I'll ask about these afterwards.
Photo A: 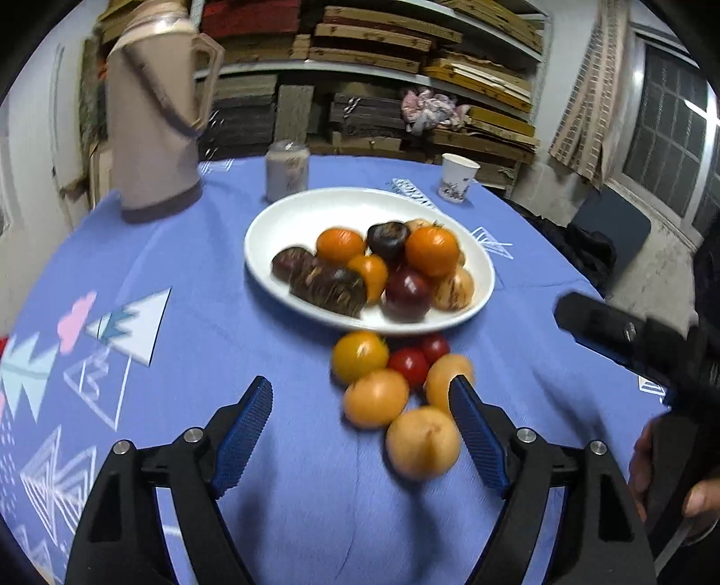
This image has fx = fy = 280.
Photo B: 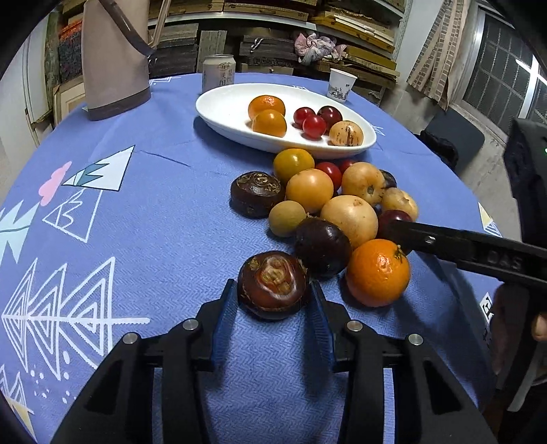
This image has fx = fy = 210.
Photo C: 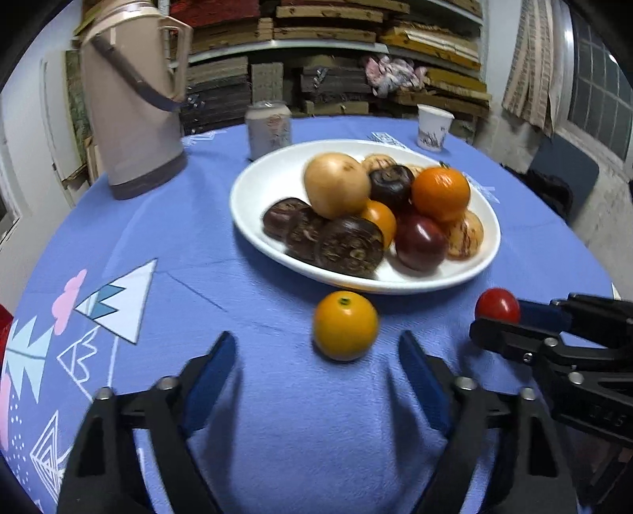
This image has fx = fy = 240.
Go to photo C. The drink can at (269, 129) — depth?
0.287 meters
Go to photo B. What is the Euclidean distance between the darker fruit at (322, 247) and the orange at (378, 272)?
0.037 meters
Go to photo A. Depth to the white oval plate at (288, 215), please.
0.308 meters
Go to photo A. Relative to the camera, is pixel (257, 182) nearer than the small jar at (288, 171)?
nope
